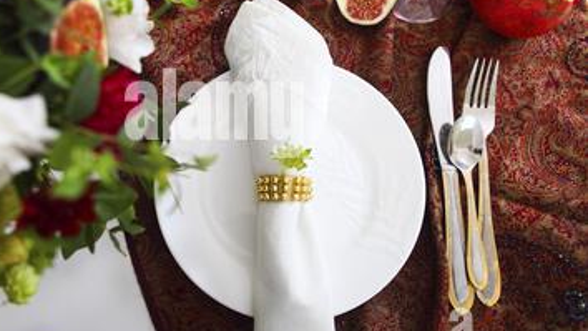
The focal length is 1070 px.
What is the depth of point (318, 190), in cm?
92.3
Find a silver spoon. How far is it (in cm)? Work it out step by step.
Location: (465, 165)
Edge pixels: (464, 115), (479, 288)
Size in pixels = sqrt((479 - 464)^2 + (288 - 115)^2) = 174 px
Physical size: about 15.5 cm
Depth = focal length * physical size / size in pixels = 1070 * 15.5 / 174 = 95.3 cm
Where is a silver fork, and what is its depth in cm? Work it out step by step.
Location: (487, 118)
Edge pixels: (480, 60), (490, 305)
Size in pixels = sqrt((490 - 480)^2 + (305 - 60)^2) = 245 px
Physical size: about 22.4 cm
Depth = focal length * physical size / size in pixels = 1070 * 22.4 / 245 = 97.8 cm
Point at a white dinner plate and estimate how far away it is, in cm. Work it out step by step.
Location: (343, 198)
Edge pixels: (160, 212), (422, 182)
Size in pixels = sqrt((422 - 160)^2 + (212 - 182)^2) = 264 px
Physical size: about 22.7 cm
Depth = focal length * physical size / size in pixels = 1070 * 22.7 / 264 = 92.0 cm
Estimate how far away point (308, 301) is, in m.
0.877
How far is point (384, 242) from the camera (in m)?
0.912
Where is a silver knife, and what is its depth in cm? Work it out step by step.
Location: (447, 177)
Edge pixels: (437, 50), (464, 313)
Size in pixels = sqrt((464 - 437)^2 + (313 - 50)^2) = 264 px
Physical size: about 23.8 cm
Depth = focal length * physical size / size in pixels = 1070 * 23.8 / 264 = 96.5 cm
